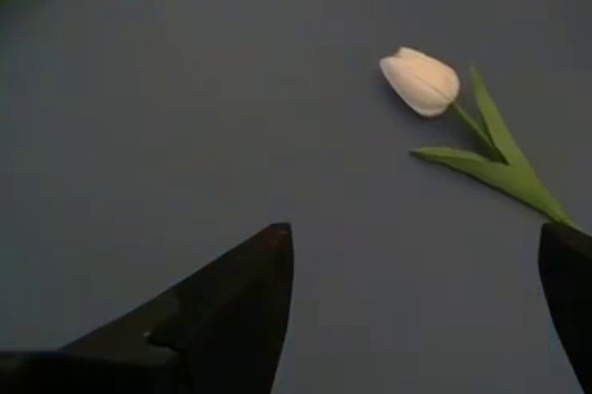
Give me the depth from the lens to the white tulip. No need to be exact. 12 inches.
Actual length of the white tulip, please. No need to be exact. 2 inches.
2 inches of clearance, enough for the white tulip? Yes.
